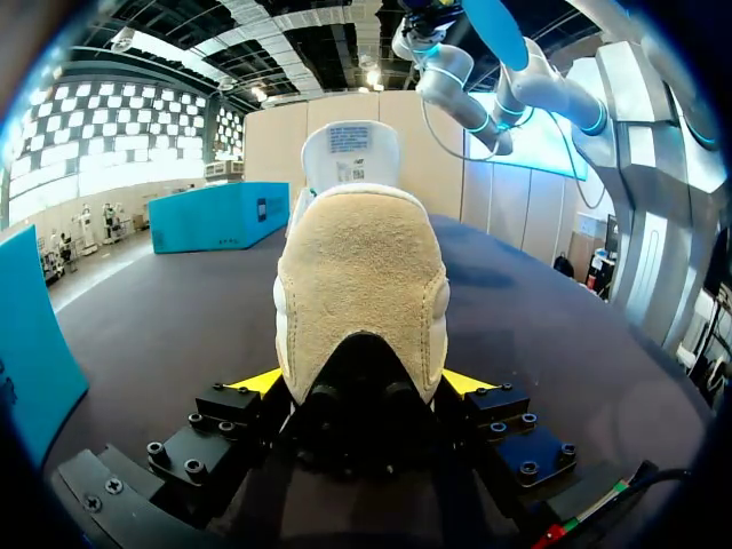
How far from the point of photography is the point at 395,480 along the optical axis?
76 millimetres

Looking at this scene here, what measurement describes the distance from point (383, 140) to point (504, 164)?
198.5cm

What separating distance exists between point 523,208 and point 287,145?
2599mm

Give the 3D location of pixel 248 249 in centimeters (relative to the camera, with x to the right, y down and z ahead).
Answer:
(-23.9, -6.3, 46.0)

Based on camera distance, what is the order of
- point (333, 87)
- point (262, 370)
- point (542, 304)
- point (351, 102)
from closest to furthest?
point (262, 370)
point (542, 304)
point (351, 102)
point (333, 87)

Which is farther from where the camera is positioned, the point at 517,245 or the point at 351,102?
the point at 517,245

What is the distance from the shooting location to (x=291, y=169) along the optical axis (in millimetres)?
2336

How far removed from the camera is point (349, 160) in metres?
0.17

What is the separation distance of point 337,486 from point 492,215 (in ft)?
8.44

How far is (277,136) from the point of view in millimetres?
2204

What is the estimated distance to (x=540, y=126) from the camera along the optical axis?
1.21 metres

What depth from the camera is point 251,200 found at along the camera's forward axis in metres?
0.46

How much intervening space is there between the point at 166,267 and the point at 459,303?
50.8 cm

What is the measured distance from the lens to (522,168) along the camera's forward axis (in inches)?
74.86

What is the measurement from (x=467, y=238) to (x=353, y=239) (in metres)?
0.61

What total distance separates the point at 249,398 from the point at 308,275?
0.148ft

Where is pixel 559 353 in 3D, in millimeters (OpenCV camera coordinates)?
(180, 68, 161)

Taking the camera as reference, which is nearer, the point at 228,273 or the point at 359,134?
the point at 359,134

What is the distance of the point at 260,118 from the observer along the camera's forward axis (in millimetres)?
2126

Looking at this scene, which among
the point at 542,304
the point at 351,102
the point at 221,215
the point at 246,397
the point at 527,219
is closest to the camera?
the point at 246,397

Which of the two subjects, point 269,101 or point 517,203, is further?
point 269,101

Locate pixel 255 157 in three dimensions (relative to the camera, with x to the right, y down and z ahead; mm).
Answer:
(-1255, -1422, 2336)

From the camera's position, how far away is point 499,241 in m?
0.58
